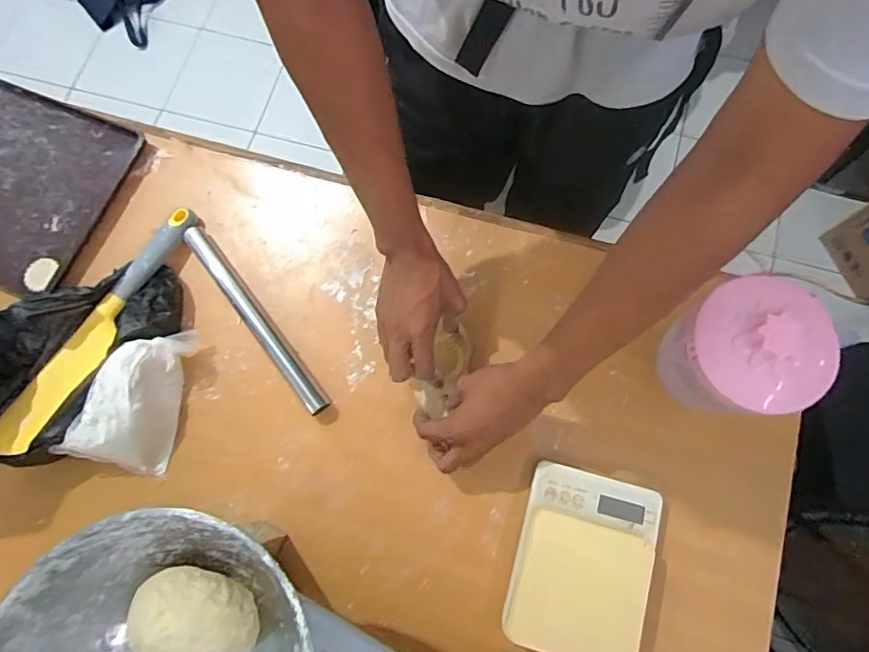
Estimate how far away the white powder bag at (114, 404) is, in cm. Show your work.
Edges: (190, 330), (154, 478)
True size ≈ 16.6 cm
Size in the image = sqrt((190 - 154)^2 + (478 - 330)^2) = 152 px
Focal length ≈ 520 px
Distance from the camera = focal length * true size / size in the image = 520 * 16.6 / 152 = 56.8 cm
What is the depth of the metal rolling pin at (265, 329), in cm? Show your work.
Edges: (188, 226), (324, 411)
True size ≈ 27.0 cm
Size in the image = sqrt((324 - 188)^2 + (411 - 226)^2) = 230 px
Distance from the camera = focal length * true size / size in the image = 520 * 27.0 / 230 = 61.0 cm
